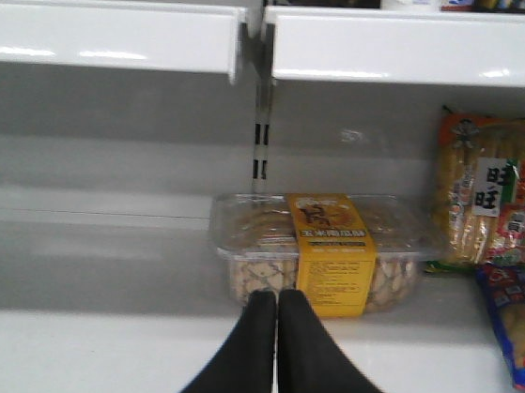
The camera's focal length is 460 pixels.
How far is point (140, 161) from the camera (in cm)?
63.4
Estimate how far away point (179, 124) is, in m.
0.611
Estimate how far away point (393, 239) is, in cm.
46.4
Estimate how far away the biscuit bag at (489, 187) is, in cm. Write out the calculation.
Real size ≈ 17.6 cm
Edge pixels: (483, 263), (496, 118)
Size in the image = √((496 − 483)² + (263 − 118)²) = 146 px
Distance = focal length × real size ÷ size in the image = 460 × 17.6 ÷ 146 = 55.5 cm
